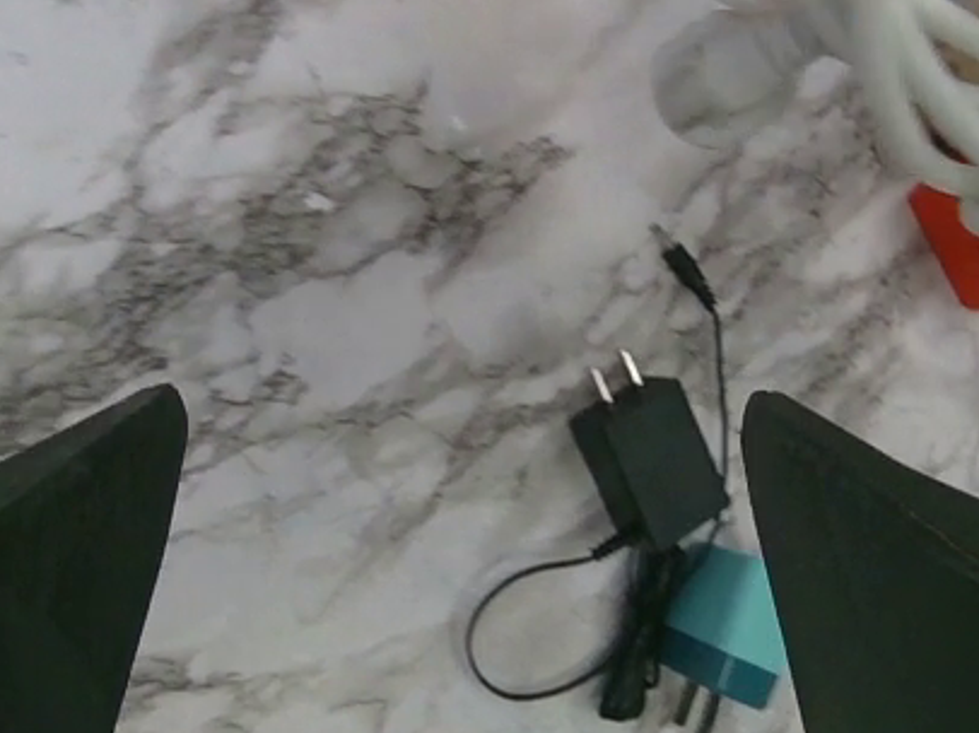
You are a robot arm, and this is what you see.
Reading the photo row by row from the bottom, which of the black adapter at 637,437 or the small teal adapter at 724,647 would you reach first?
(A) the small teal adapter (B) the black adapter
A
A crop window starts centred on the image; to bring it closer to the black adapter at 637,437, should it slide left or right?
(A) right (B) left
A
In the picture, is moving to the black adapter at 637,437 from the centre a move away from or towards the left edge?
(A) away from (B) towards
A
